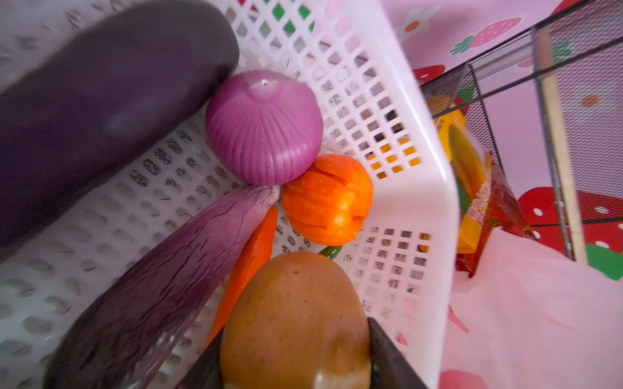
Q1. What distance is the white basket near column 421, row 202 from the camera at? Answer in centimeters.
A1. 17.1

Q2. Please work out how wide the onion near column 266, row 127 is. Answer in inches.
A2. 2.6

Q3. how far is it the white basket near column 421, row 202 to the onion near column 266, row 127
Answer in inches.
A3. 5.2

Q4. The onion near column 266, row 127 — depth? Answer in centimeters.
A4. 11.3

